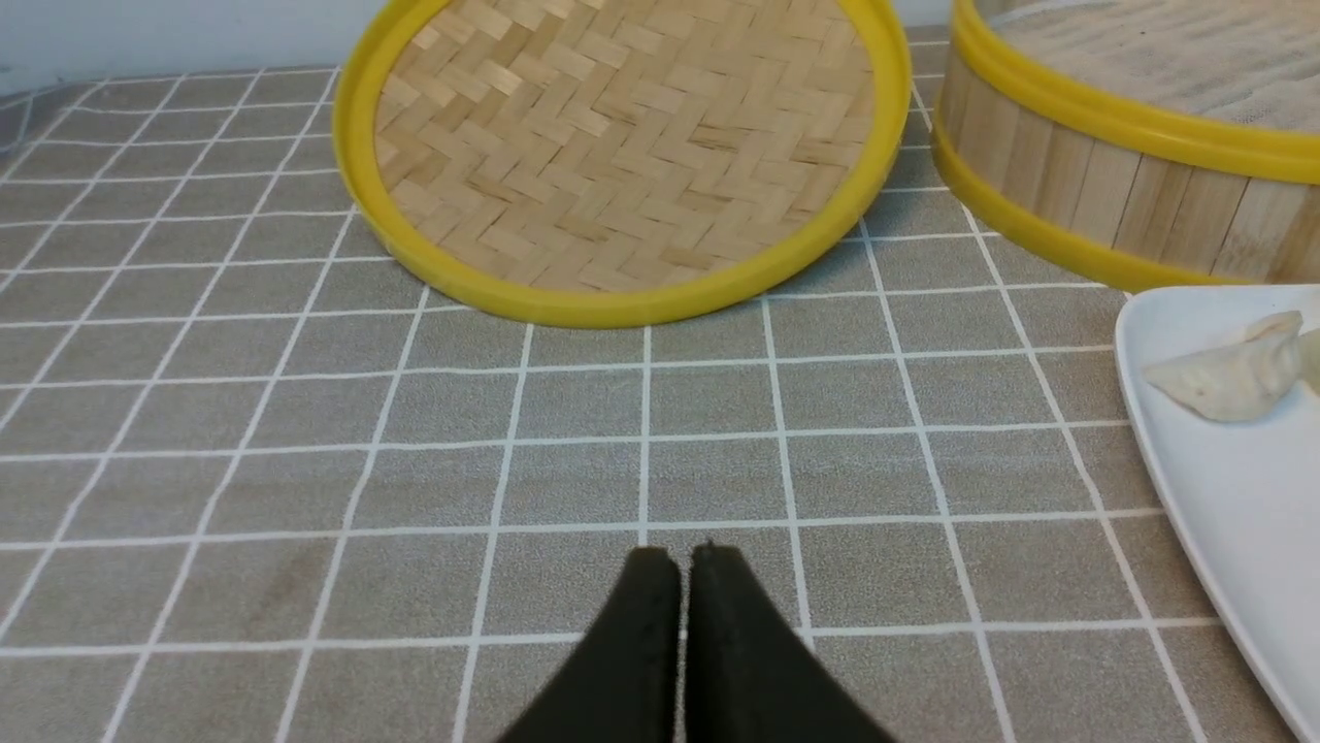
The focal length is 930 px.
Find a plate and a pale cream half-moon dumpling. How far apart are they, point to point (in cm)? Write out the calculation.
Plate: pixel (1234, 473), depth ≈ 29.5 cm
Pale cream half-moon dumpling: pixel (1225, 383), depth ≈ 31.8 cm
Gap in the image plane ≈ 3.0 cm
Depth gap = 31.8 - 29.5 = 2.3 cm
Straight-line distance = sqrt(gap in the image plane^2 + depth gap^2) = sqrt(3.0^2 + 2.3^2) = 3.8 cm
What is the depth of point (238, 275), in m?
0.40
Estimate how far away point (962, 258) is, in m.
0.39
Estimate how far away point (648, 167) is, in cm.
40.7
